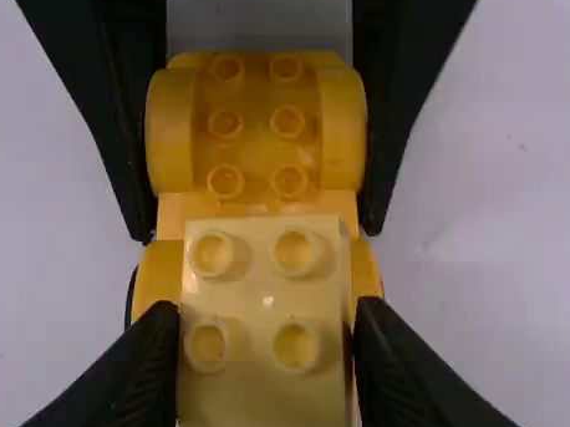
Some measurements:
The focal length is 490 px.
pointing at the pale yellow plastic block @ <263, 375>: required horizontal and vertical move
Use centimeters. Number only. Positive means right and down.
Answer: (-0.1, 0.5)
